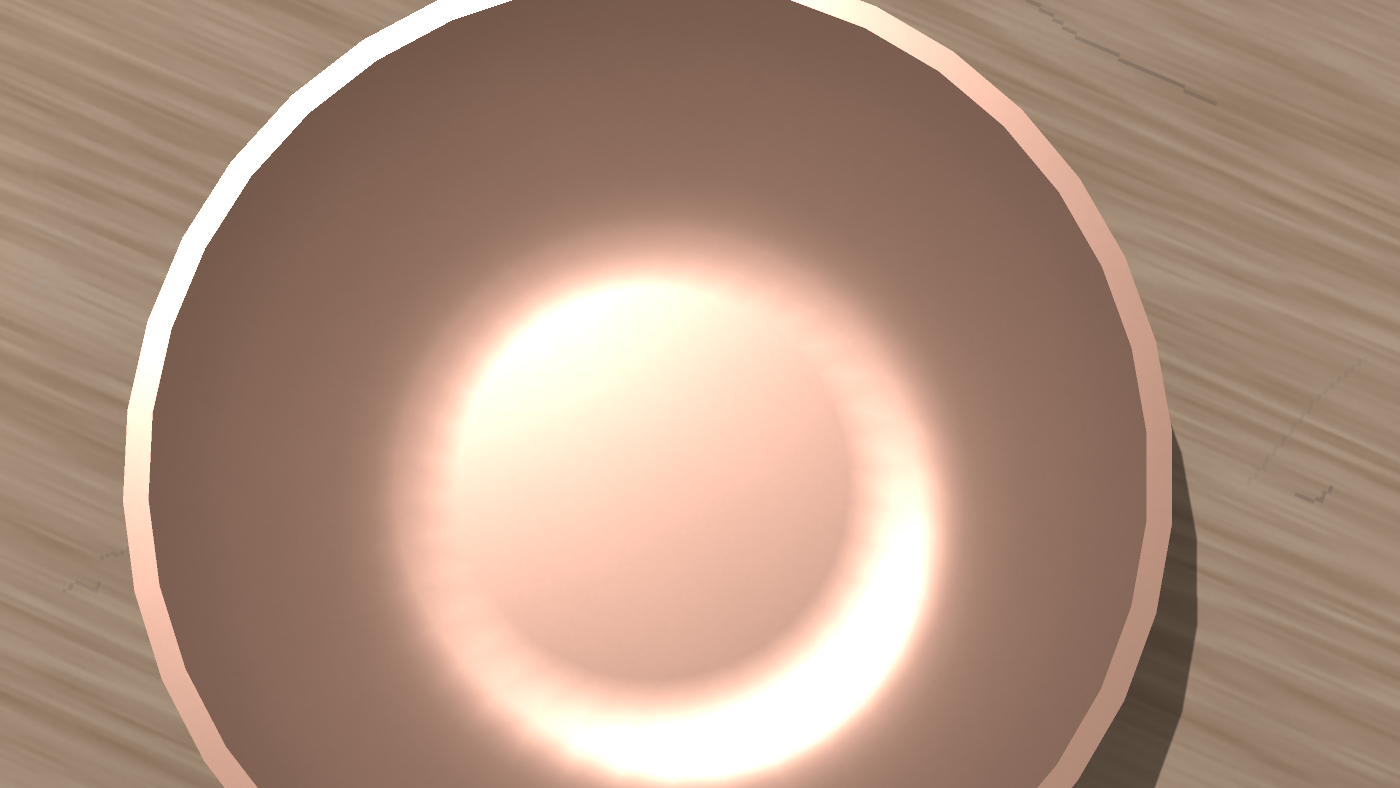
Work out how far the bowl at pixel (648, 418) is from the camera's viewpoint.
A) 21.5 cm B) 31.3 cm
B)
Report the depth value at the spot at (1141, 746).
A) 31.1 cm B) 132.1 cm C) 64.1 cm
A)
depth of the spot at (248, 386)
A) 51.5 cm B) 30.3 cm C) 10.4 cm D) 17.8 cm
B)
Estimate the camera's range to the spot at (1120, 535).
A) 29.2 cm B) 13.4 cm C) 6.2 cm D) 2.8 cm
A)
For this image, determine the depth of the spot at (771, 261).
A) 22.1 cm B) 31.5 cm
B)
